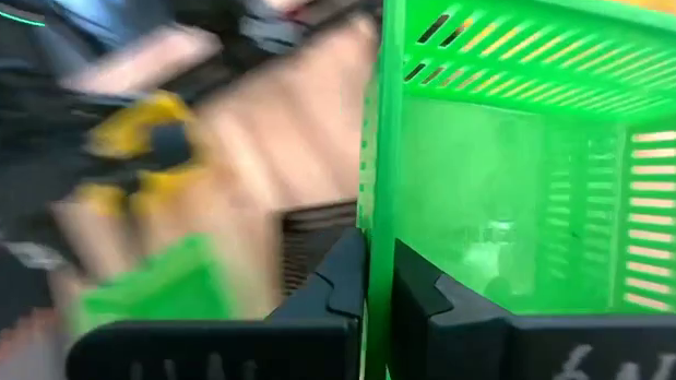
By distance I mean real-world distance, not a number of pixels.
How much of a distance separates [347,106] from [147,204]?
1.007ft

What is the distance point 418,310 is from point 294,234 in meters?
0.38

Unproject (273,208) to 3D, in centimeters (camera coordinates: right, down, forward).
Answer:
(-8.3, 2.3, 46.0)

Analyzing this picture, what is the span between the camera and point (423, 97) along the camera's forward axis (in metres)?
0.19

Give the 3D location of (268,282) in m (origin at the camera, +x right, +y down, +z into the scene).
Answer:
(-0.083, 0.109, 0.423)

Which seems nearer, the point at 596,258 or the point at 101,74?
the point at 596,258

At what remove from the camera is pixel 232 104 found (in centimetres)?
53.5

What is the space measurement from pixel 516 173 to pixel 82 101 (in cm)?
50.3

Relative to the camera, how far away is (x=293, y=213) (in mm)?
420

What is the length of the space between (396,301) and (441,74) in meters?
0.12

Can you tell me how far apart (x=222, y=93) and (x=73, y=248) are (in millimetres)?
297

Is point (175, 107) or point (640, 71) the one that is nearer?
point (640, 71)

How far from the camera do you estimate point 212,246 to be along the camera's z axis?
0.45m

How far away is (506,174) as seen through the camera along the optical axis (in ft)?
0.65

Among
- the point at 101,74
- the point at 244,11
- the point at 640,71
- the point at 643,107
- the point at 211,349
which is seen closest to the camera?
the point at 211,349

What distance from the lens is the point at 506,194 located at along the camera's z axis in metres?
0.20

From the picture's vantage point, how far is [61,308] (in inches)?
17.56

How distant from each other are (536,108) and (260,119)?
1.285 feet

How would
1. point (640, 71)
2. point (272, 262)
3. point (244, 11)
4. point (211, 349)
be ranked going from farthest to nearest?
point (244, 11)
point (272, 262)
point (640, 71)
point (211, 349)

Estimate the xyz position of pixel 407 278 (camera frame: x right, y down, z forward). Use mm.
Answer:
(14, 18, 74)

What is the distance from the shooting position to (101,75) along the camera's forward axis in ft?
1.94

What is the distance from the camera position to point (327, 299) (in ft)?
0.21

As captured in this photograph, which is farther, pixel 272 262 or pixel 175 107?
pixel 175 107
